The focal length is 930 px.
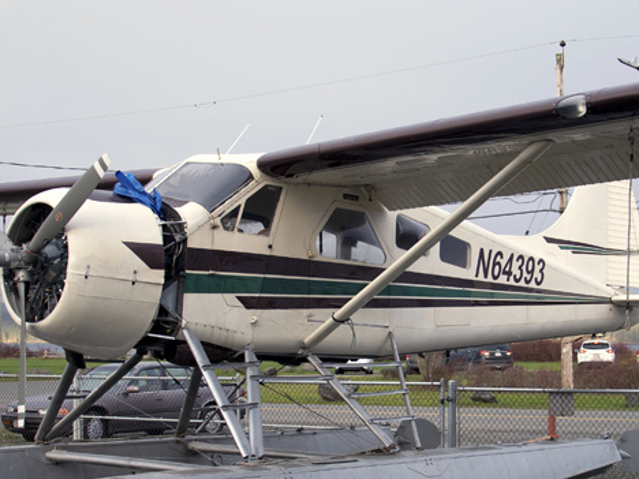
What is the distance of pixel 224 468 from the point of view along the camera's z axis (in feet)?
22.7

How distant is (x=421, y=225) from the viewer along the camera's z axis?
400 inches

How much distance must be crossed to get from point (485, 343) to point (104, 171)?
218 inches

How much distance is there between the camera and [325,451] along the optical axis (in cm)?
1040

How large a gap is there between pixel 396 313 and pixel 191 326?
2610 millimetres

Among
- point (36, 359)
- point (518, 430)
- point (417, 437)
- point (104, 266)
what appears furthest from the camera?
point (36, 359)

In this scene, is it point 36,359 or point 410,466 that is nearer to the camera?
point 410,466

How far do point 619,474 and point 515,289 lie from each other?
3372mm

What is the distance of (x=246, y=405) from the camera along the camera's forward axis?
8.17 m

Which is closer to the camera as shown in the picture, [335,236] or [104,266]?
[104,266]

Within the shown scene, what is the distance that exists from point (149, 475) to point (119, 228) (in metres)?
1.89

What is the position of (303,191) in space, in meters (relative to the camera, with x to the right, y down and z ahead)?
(-0.14, -0.44, 8.82)

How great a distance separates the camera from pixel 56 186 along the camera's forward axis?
33.5ft

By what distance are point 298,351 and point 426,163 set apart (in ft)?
7.07

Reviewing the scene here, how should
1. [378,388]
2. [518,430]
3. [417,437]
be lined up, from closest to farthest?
[417,437]
[518,430]
[378,388]

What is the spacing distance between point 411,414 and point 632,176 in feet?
10.4

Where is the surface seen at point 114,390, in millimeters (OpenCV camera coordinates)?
(-3445, 2576, 16055)

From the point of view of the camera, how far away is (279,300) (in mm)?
8489

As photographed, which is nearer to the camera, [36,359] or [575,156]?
[575,156]

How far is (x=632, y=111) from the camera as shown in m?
7.40

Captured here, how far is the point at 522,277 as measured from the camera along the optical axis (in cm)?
1104

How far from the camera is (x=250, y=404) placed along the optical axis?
7.73 m

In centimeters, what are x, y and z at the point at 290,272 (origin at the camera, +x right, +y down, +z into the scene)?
(-26, 31, 860)
